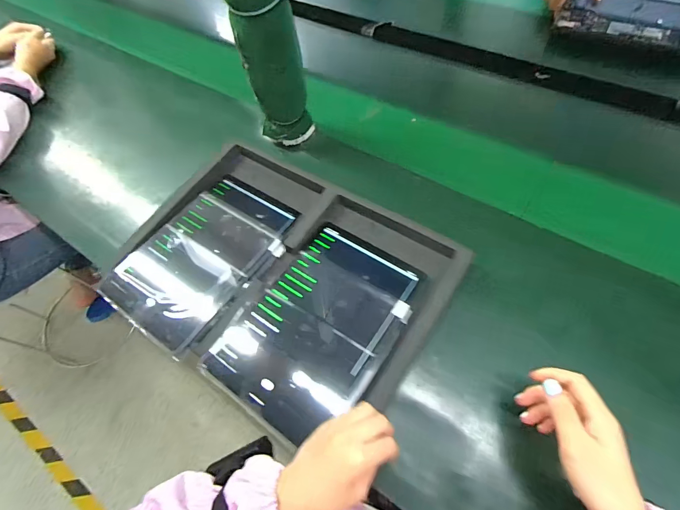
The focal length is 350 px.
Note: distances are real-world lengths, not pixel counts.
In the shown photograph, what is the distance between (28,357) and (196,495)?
4.455ft

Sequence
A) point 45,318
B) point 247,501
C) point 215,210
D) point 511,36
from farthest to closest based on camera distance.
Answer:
point 45,318 > point 511,36 > point 215,210 > point 247,501

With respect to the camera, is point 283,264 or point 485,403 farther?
point 283,264

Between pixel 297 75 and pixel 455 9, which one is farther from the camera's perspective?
pixel 455 9

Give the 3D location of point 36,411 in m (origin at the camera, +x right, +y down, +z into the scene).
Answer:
(-1.056, 0.547, 1.233)

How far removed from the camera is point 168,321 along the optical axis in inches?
17.78

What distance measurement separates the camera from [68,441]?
119.3 centimetres

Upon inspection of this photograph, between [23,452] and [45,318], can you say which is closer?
[23,452]

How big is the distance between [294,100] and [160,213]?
270mm

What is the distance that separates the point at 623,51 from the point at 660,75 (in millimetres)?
79

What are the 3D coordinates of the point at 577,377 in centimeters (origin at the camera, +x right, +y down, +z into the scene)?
(21.7, 11.2, 32.4)

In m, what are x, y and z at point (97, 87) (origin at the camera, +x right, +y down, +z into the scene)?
(-0.569, -0.392, 0.831)

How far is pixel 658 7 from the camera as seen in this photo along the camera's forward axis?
0.67 m

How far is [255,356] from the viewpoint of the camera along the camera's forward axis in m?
0.42

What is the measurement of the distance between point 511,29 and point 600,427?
39.30 inches

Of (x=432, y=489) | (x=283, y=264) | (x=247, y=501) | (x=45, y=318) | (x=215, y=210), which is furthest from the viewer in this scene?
(x=45, y=318)

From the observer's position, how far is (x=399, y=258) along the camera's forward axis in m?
0.47

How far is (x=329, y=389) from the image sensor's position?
1.298 feet

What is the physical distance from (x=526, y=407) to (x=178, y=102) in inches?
37.37

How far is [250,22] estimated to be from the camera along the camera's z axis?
43.3 centimetres

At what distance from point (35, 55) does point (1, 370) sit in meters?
1.12

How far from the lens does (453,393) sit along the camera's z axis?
410mm

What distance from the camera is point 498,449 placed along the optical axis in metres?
0.39
